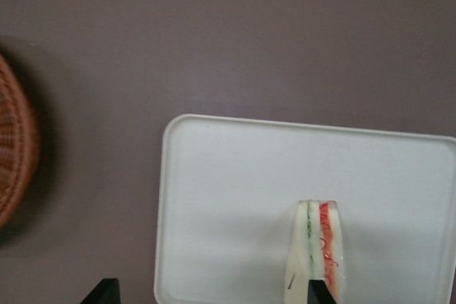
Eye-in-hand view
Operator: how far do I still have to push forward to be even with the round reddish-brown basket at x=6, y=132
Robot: 26.3 centimeters
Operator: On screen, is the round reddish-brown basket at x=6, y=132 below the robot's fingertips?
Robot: no
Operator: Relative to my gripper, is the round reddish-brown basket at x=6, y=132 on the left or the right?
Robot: left
